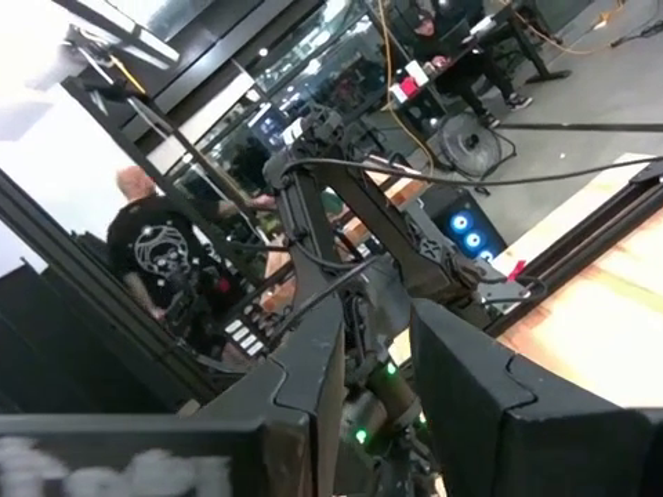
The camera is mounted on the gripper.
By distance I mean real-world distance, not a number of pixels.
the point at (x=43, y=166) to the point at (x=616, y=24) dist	4852 mm.
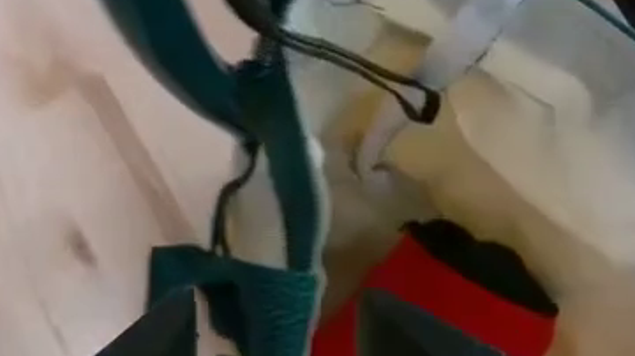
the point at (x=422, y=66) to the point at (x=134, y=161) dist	144 mm.
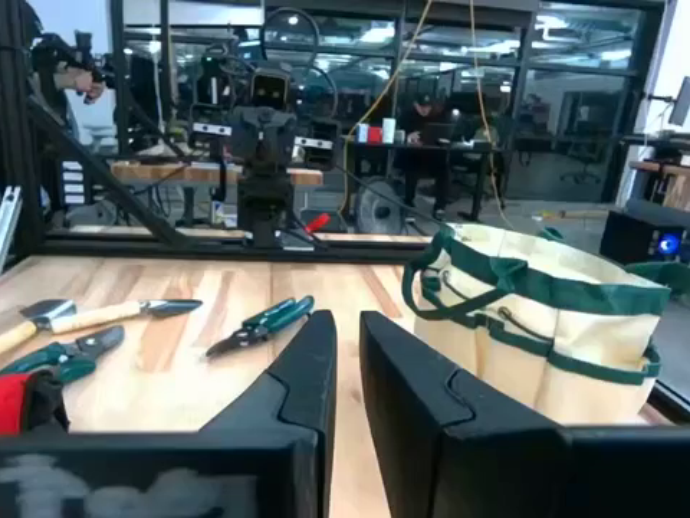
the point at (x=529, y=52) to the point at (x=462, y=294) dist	5230 mm.
